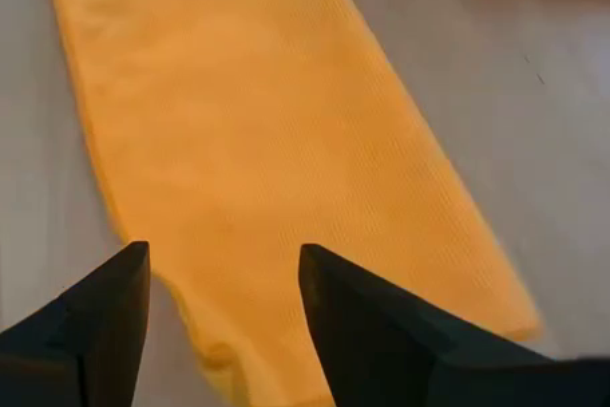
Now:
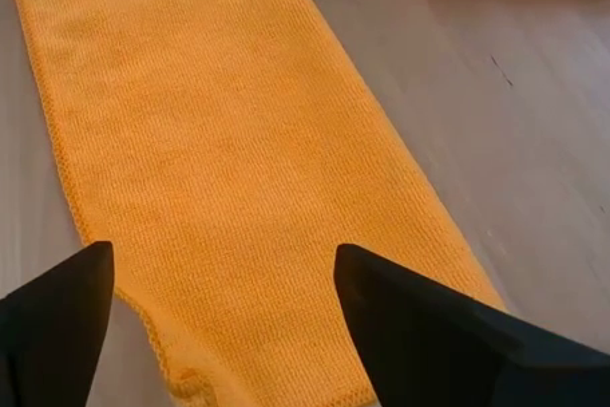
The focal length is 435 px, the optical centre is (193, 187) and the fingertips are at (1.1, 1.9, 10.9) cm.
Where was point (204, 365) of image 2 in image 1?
[231, 339]
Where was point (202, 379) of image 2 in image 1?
[230, 353]
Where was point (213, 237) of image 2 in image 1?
[238, 219]
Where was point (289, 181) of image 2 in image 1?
[316, 167]
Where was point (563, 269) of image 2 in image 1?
[586, 261]
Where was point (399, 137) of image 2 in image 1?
[426, 127]
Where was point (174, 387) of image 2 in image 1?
[205, 358]
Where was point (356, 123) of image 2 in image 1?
[384, 112]
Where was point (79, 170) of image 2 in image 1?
[107, 144]
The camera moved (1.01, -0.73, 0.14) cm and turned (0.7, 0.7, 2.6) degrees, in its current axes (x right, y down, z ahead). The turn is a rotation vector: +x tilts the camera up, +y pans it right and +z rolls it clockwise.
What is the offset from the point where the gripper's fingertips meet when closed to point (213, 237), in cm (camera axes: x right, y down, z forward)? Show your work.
Match in image 1: (238, 219)
Lens distortion: small
With the camera's turn undone = (238, 219) rotated by (-0.7, -0.7, -2.6) degrees = (234, 222)
Disparity in x = 234 - 213 = 21 px
Pixels from centre = 234 - 193 = 41 px
Depth = (focal length * move right - pixels from centre * move ahead) / disparity = (435 * 1.01 - 41 * 0.14) / 21 = (439.35 - 5.74) / 21 = 433.61 / 21 = 20.6 cm
Right of the camera = (x - centre x) * depth / focal length = (213 - 193) * 20.6 / 435 = 0.9 cm
Down from the camera = (y - centre y) * depth / focal length = (237 - 187) * 20.6 / 435 = 2.4 cm
Offset = (right, down, depth) - fingertips = (0.9, 2.4, 20.6) - (1.1, 1.9, 10.9) = (-0.2, 0.5, 9.7) cm
Is that point where the fingertips would close? no
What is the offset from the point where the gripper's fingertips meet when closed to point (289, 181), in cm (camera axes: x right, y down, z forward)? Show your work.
Match in image 1: (316, 167)
Lens distortion: small
With the camera's turn undone = (316, 167) rotated by (-0.7, -0.7, -2.6) degrees = (309, 167)
Disparity in x = 309 - 289 = 20 px
Pixels from centre = 309 - 193 = 116 px
Depth = (focal length * move right - pixels from centre * move ahead) / disparity = (435 * 1.01 - 116 * 0.14) / 20 = (439.35 - 16.24) / 20 = 423.11 / 20 = 21.2 cm
Right of the camera = (x - centre x) * depth / focal length = (289 - 193) * 21.2 / 435 = 4.7 cm
Down from the camera = (y - centre y) * depth / focal length = (181 - 187) * 21.2 / 435 = -0.3 cm
Offset = (right, down, depth) - fingertips = (4.7, -0.3, 21.2) - (1.1, 1.9, 10.9) = (3.6, -2.2, 10.3) cm
Is that point where the fingertips would close? no
